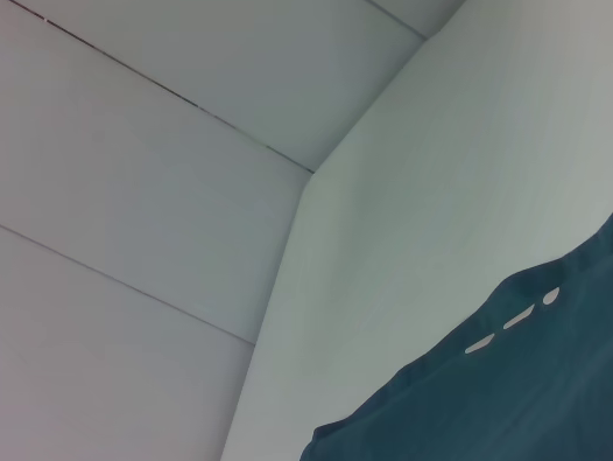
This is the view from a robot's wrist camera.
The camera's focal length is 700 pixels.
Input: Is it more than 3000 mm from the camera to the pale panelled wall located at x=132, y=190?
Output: no
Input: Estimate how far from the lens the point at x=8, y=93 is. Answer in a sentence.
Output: It's 1115 mm away.
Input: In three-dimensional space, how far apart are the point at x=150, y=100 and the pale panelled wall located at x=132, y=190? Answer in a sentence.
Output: I get 172 mm.
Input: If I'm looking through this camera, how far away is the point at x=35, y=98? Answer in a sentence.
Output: The camera is 1130 mm from the point at x=35, y=98.
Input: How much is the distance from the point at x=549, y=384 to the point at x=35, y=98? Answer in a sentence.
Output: It comes to 953 mm.
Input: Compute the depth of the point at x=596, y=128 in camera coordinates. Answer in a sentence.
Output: That's 516 mm.
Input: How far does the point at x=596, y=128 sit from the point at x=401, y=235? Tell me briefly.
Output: Somewhere around 288 mm.
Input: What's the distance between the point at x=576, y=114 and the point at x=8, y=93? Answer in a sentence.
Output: It's about 881 mm.
